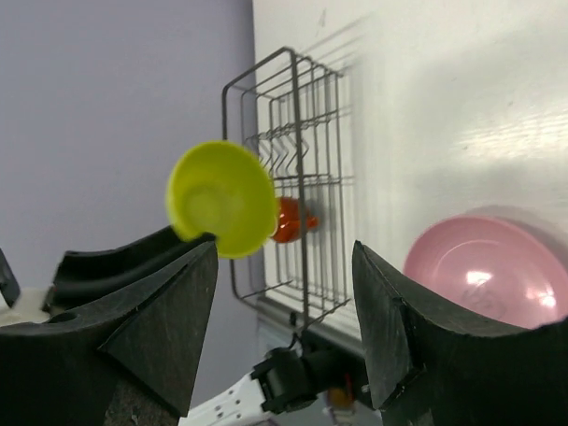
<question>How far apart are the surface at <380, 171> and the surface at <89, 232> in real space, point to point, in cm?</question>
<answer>53.8</answer>
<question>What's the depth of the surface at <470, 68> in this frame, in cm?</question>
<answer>39.3</answer>
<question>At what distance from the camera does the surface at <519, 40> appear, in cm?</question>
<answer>34.7</answer>
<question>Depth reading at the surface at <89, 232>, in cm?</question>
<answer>69.3</answer>
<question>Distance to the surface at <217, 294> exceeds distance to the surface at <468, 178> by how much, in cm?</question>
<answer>42.2</answer>
